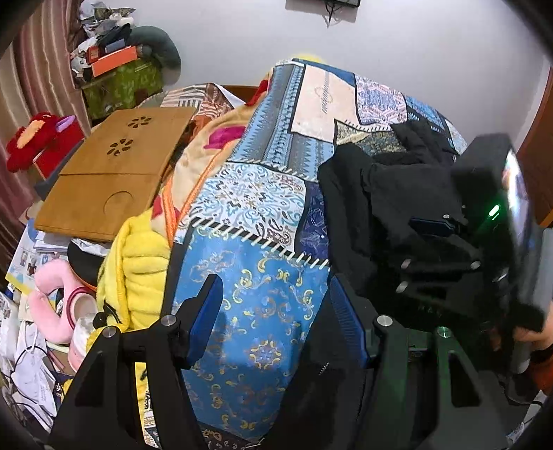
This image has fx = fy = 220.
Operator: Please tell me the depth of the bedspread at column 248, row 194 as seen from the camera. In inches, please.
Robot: 9.6 in
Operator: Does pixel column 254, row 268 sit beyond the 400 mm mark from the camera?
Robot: no
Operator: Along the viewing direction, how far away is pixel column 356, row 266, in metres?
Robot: 0.208 m
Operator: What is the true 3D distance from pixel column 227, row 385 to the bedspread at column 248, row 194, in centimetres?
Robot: 19.8 cm
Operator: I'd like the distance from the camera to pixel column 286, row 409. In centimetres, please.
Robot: 13.9 cm
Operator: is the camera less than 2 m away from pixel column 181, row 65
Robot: yes
